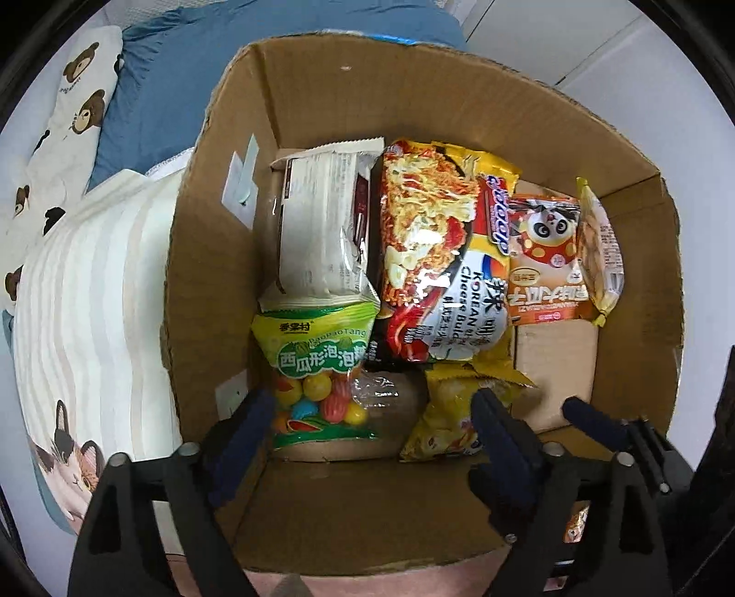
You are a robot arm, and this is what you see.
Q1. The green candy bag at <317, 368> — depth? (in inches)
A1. 5.8 in

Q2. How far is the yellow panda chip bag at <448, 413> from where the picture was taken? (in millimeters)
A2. 152 mm

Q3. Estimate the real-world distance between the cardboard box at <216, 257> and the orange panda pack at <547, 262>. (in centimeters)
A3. 20.2 cm

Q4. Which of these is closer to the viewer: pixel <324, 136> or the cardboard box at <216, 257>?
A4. the cardboard box at <216, 257>

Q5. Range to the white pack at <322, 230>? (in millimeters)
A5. 147 mm

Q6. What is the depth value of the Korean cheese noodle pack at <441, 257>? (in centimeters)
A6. 15.2 cm

